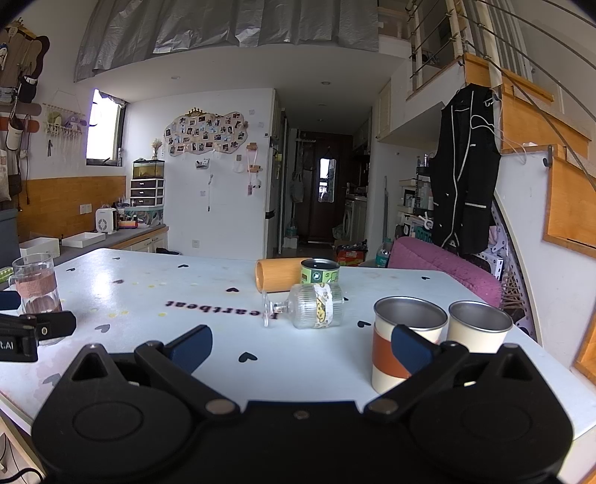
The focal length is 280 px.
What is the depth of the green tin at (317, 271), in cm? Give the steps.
Real size ~ 7.0 cm
Opposite edges: (301, 271), (338, 271)
Size in pixels = 338 - 301 = 37 px
Distance from the camera = focal length * real size / size in pixels = 280 * 7.0 / 37 = 53.0 cm
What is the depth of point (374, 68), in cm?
175.7
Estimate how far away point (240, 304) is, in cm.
53.3
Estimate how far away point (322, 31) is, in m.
1.403
